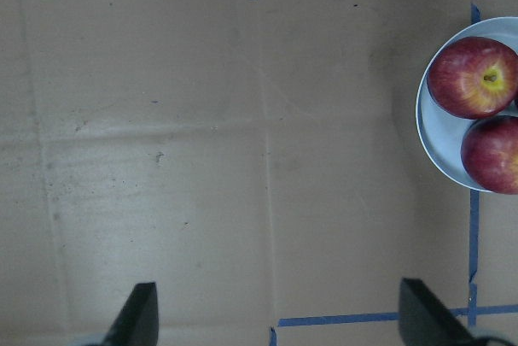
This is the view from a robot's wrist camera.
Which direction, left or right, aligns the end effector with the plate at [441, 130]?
Right
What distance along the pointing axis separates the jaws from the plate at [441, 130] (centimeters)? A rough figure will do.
Roughly 27 cm
